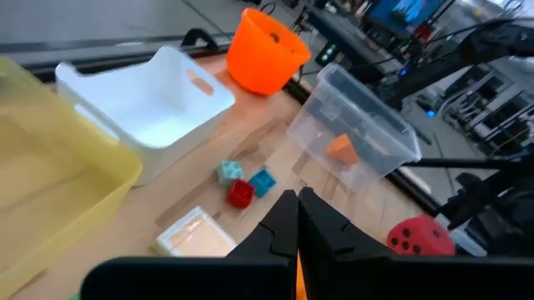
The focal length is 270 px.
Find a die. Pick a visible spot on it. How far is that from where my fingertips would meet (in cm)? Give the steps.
Where the fingertips would meet: pixel (294, 200), depth ~ 11.0 cm
Die: pixel (229, 169), depth ~ 39.1 cm
Ahead = object depth - fingertip depth = 39.1 - 11.0 = 28.1 cm
Right of the fingertips ~ -6.8 cm
Down from the fingertips ~ 0.5 cm
Distance = sqrt(ahead**2 + right**2 + down**2) = sqrt(28.1**2 + (-6.8)**2 + 0.5**2) = 28.9 cm
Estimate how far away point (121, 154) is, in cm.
27.2
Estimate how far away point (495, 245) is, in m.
0.492
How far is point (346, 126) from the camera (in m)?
0.522
